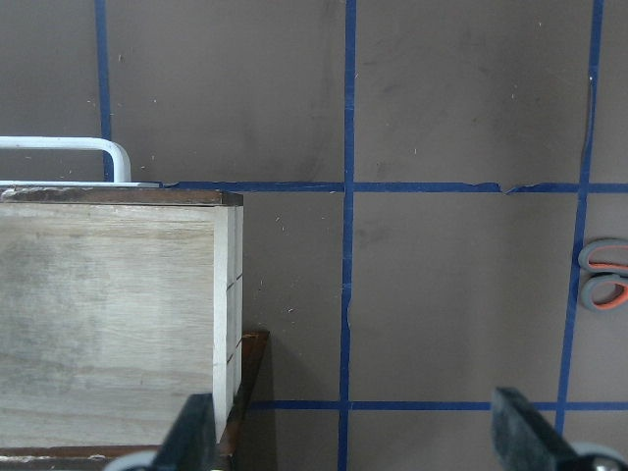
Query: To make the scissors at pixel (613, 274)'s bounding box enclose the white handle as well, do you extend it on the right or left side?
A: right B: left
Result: B
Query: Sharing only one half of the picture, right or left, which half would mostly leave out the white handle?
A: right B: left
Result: A
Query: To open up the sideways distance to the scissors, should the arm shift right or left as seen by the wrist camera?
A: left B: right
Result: A
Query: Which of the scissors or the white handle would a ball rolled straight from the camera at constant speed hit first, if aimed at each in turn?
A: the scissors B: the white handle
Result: B
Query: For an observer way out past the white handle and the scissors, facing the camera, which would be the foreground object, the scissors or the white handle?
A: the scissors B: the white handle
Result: A
